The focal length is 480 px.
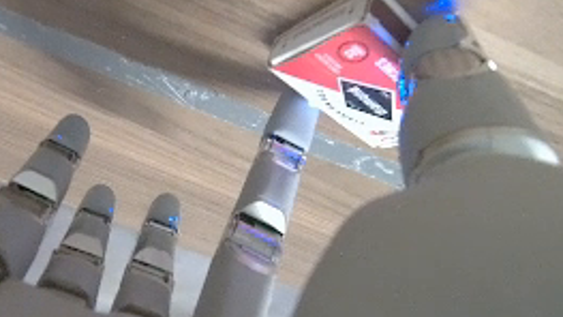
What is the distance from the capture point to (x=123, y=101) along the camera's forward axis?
0.211 meters

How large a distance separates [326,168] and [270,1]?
103 mm

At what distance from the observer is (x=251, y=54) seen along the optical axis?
169 mm

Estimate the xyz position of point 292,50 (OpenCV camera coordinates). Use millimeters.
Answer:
(1, -29, 148)

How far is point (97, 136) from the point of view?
250 mm

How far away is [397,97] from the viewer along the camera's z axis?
0.147 m

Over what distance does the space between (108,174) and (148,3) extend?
0.175 meters

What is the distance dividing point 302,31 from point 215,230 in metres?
0.237

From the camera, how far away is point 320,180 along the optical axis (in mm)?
247

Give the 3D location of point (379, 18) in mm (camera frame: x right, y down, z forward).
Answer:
(23, -32, 133)

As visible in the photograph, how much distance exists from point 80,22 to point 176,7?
0.135ft

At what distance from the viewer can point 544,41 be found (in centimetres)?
14.8

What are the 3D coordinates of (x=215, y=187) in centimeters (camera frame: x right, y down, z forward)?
(-4.1, 1.6, 28.2)

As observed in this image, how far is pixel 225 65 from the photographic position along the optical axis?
0.580ft

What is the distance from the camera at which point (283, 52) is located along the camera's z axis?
15.1 centimetres

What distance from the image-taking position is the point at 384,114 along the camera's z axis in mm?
154

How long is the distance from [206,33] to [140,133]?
0.305 ft
